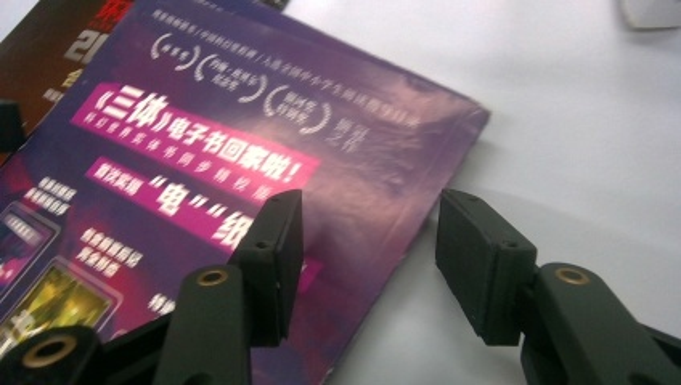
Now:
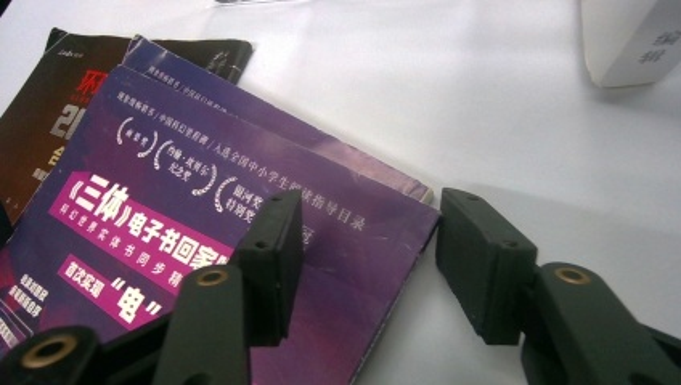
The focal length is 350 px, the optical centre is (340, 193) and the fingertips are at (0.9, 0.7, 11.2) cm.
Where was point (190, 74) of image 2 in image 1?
[235, 0]
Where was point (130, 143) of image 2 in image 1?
[167, 57]
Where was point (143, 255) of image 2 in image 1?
[186, 156]
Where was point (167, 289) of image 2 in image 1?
[213, 185]
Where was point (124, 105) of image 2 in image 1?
[160, 22]
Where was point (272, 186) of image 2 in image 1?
[325, 93]
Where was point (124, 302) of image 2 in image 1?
[165, 197]
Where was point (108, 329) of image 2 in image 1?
[144, 224]
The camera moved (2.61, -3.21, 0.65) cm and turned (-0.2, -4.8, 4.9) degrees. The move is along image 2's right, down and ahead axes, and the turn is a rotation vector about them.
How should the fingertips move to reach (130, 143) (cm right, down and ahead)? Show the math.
Match in image 1: (167, 57)
Lens distortion: small
Without the rotation = (167, 57) rotated by (0.2, 4.8, -4.9) degrees = (191, 74)
Disparity in y = 74 - 143 = -69 px
Pixels from centre = 74 - 193 = -119 px
Depth = (focal length · move down - pixels from centre · move ahead) / disparity = (350 · (-3.21) - (-119) · 0.65) / (-69) = (-1123.5 - (-77.35)) / (-69) = -1046.15 / (-69) = 15.2 cm
Right of the camera = (x - centre x) · depth / focal length = (130 - 340) · 15.2 / 350 = -9.1 cm
Down from the camera = (y - centre y) · depth / focal length = (143 - 193) · 15.2 / 350 = -2.2 cm
From the fingertips = (right, down, depth) - fingertips = (-9.1, -2.2, 15.2) - (0.9, 0.7, 11.2) = (-10.0, -2.9, 4.0) cm
Between the fingers? no
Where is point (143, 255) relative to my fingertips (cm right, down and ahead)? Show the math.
Match in image 1: (186, 156)
Lens distortion: small
Without the rotation = (186, 156) rotated by (0.2, 4.8, -4.9) degrees = (217, 168)
Disparity in y = 168 - 255 = -87 px
Pixels from centre = 168 - 193 = -25 px
Depth = (focal length · move down - pixels from centre · move ahead) / disparity = (350 · (-3.21) - (-25) · 0.65) / (-87) = (-1123.5 - (-16.25)) / (-87) = -1107.25 / (-87) = 12.7 cm
Right of the camera = (x - centre x) · depth / focal length = (143 - 340) · 12.7 / 350 = -7.1 cm
Down from the camera = (y - centre y) · depth / focal length = (255 - 193) · 12.7 / 350 = 2.2 cm
From the fingertips = (right, down, depth) - fingertips = (-7.1, 2.2, 12.7) - (0.9, 0.7, 11.2) = (-8.0, 1.5, 1.5) cm
Between the fingers? no
